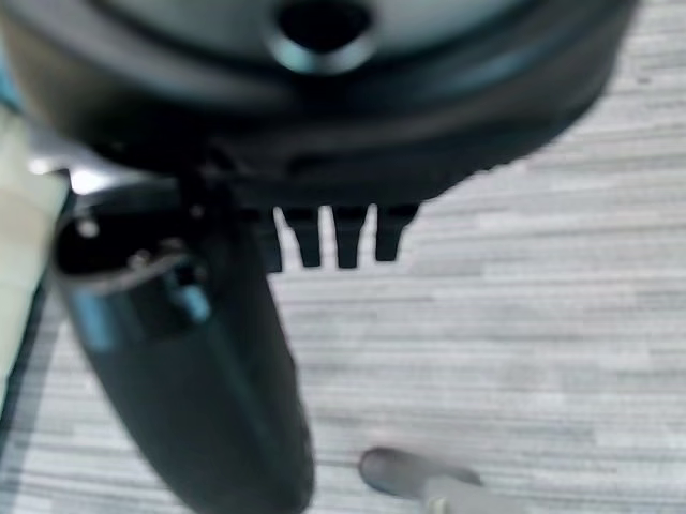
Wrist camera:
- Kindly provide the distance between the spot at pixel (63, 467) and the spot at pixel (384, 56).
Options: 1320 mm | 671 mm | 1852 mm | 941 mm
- 941 mm
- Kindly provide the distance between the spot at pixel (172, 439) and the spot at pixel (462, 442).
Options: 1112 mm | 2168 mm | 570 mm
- 570 mm
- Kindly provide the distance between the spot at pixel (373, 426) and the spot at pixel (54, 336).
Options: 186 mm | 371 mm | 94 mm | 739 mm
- 739 mm
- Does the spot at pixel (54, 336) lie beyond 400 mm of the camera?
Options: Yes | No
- Yes
